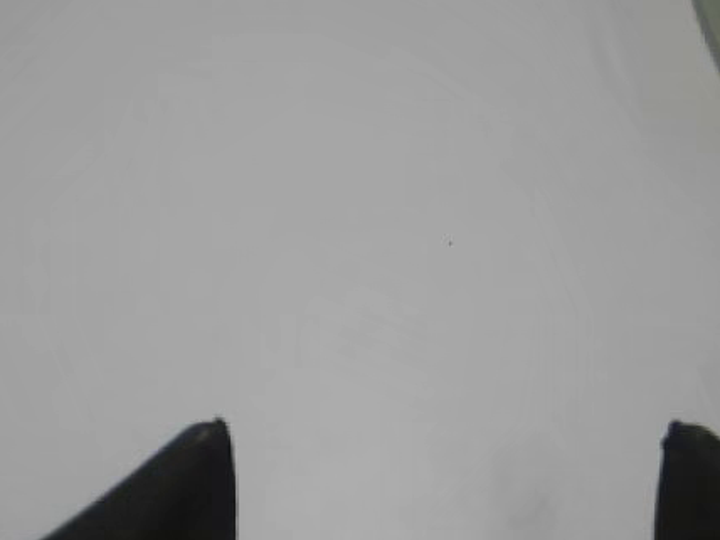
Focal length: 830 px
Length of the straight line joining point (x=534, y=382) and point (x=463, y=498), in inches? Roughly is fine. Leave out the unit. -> 2
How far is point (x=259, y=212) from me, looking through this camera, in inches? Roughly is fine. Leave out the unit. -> 16
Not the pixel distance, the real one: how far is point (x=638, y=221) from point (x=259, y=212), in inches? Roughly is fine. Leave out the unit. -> 7
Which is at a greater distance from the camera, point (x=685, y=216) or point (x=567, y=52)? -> point (x=567, y=52)
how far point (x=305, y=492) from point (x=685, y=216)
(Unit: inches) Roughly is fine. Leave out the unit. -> 9
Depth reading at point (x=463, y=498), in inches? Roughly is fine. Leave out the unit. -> 13
